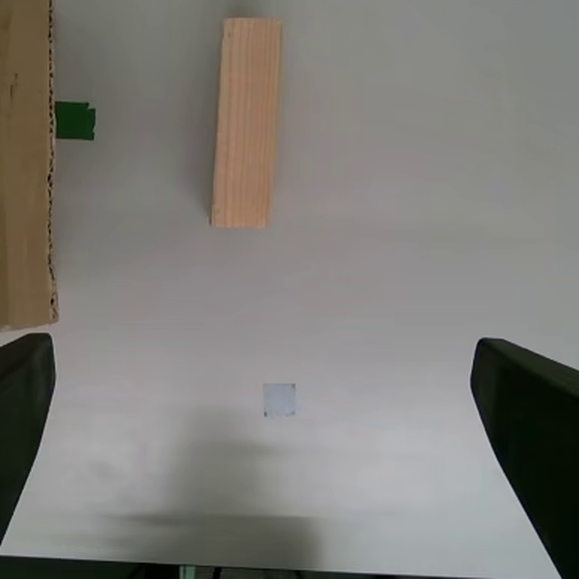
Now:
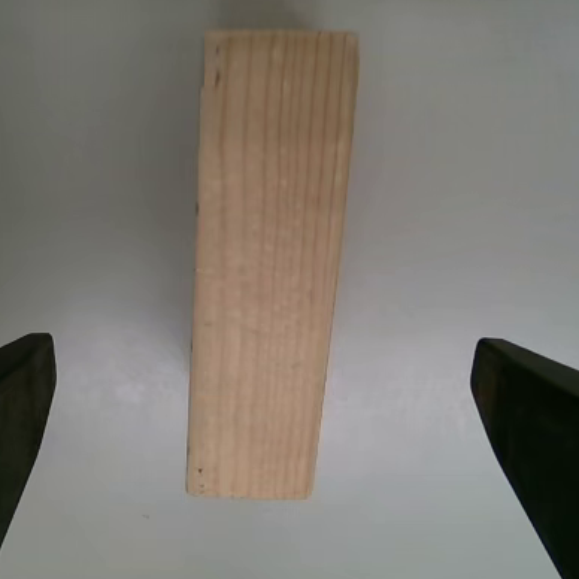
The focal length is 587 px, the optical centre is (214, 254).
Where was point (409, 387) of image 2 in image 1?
[320, 219]
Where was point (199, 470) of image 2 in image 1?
[217, 211]
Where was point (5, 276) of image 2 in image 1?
[110, 156]
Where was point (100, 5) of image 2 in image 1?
[169, 21]
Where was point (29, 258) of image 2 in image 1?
[124, 146]
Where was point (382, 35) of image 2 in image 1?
[298, 38]
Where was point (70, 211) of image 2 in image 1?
[147, 120]
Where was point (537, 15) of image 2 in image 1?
[367, 31]
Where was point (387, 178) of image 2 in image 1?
[303, 105]
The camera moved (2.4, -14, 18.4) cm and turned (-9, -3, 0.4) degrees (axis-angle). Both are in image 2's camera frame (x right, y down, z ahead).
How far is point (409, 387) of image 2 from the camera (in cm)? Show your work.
Match in image 1: (320, 219)
Lens distortion: small
With the camera's turn undone = (320, 219) rotated by (9, 3, -0.4) degrees = (354, 123)
Disparity in y = 123 - 387 = -264 px
Pixels from centre = 123 - 254 = -131 px
Depth = (focal length * move down - pixels from centre * move ahead) / disparity = (587 * (-14) - (-131) * 18.4) / (-264) = (-8218 - (-2410.4)) / (-264) = -5807.6 / (-264) = 22.0 cm
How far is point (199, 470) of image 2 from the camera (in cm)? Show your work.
Match in image 1: (217, 211)
Lens distortion: small
With the camera's turn undone = (217, 211) rotated by (9, 3, -0.4) degrees = (248, 116)
Disparity in y = 116 - 470 = -354 px
Pixels from centre = 116 - 254 = -138 px
Depth = (focal length * move down - pixels from centre * move ahead) / disparity = (587 * (-14) - (-138) * 18.4) / (-354) = (-8218 - (-2539.2)) / (-354) = -5678.8 / (-354) = 16.0 cm
